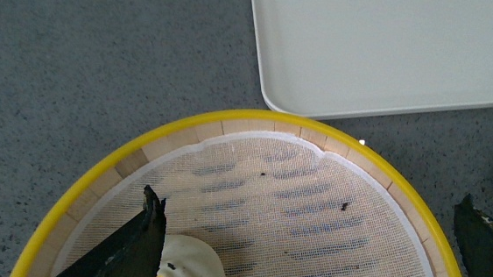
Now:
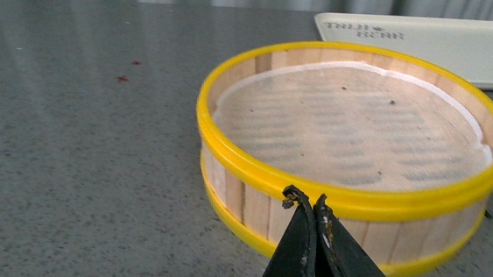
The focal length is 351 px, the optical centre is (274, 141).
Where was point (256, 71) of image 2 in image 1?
[122, 176]
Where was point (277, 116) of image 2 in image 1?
hidden
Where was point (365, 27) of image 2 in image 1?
out of view
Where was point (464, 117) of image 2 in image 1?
[423, 266]
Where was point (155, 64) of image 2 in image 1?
[11, 96]
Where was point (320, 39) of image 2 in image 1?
[257, 6]
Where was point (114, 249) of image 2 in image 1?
out of view
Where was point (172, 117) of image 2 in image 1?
[22, 228]
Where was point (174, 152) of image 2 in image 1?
out of view
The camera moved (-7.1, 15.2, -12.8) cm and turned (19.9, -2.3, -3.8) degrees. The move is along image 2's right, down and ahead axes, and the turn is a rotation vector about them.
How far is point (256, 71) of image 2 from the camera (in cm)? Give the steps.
Same point in image 1: (122, 176)
Lens distortion: small
With the camera's turn undone = (122, 176) rotated by (-19.9, 2.3, 3.8) degrees = (118, 296)
Parallax in y = 296 - 71 = 225 px
Pixels from centre = 296 - 141 = 155 px
Depth = (focal length · move down - pixels from centre · move ahead) / parallax = (351 · 15.2 - 155 · (-12.8)) / 225 = (5335.2 - (-1984)) / 225 = 7319.2 / 225 = 32.5 cm
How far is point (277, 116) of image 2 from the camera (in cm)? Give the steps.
Same point in image 1: hidden, so can't triangulate
Depth ≈ 30.1 cm
